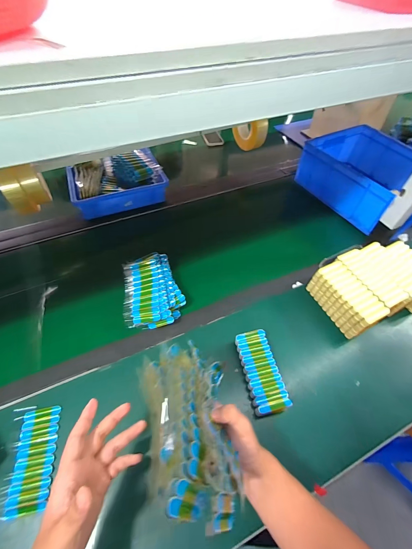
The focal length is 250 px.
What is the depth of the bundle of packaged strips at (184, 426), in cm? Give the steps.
Edge pixels: (189, 341), (208, 535)
Real size ~ 25.0 cm
Apparent size = sqrt((208 - 189)**2 + (535 - 341)**2) = 195 px
Distance = focal length * real size / apparent size = 250 * 25.0 / 195 = 32.1 cm
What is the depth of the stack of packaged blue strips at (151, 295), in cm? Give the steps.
Edge pixels: (154, 253), (154, 328)
Real size ~ 18.4 cm
Apparent size = 328 - 253 = 75 px
Distance = focal length * real size / apparent size = 250 * 18.4 / 75 = 61.3 cm
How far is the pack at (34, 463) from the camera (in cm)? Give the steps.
Edge pixels: (35, 406), (16, 518)
Real size ~ 19.9 cm
Apparent size = sqrt((35 - 16)**2 + (518 - 406)**2) = 114 px
Distance = focal length * real size / apparent size = 250 * 19.9 / 114 = 43.6 cm
